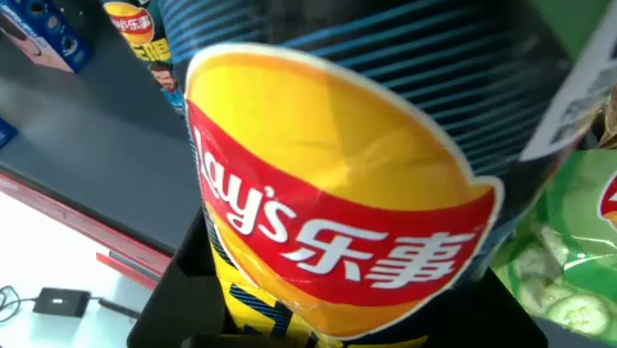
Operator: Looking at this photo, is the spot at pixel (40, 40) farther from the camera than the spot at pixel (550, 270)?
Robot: yes
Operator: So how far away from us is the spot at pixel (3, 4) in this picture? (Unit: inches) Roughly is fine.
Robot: about 17 inches
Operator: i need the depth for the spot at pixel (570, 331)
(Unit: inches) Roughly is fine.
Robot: about 11 inches
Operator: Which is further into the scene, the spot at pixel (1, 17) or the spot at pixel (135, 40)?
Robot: the spot at pixel (1, 17)
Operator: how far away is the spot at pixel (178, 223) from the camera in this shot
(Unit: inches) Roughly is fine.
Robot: about 15 inches
